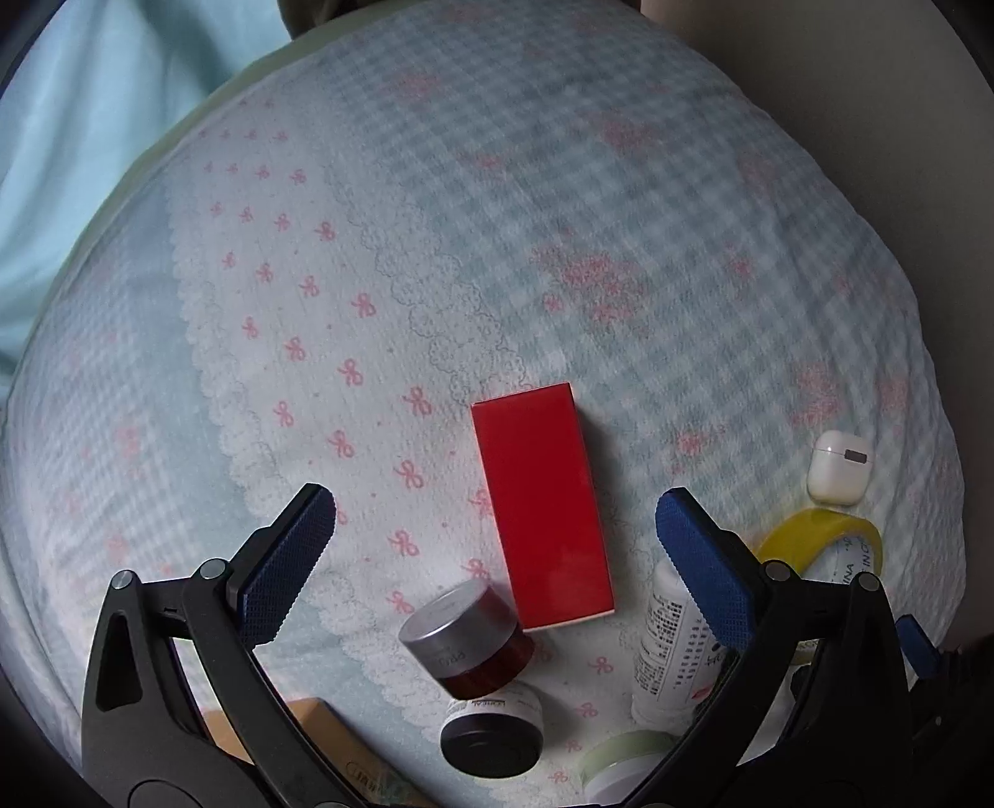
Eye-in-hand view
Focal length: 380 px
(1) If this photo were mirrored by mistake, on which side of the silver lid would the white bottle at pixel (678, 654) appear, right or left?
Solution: left
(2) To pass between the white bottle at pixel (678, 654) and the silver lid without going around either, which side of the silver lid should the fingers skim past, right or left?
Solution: right
